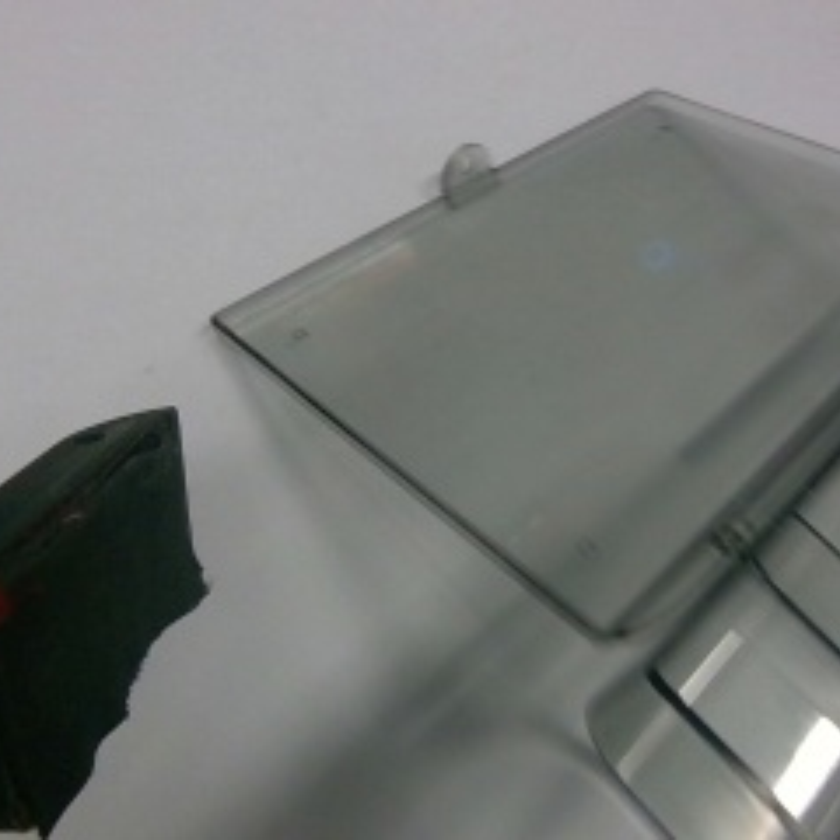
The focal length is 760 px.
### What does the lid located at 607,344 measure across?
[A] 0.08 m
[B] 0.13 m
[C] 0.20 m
[B] 0.13 m

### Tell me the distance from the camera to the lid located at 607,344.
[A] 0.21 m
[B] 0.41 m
[A] 0.21 m

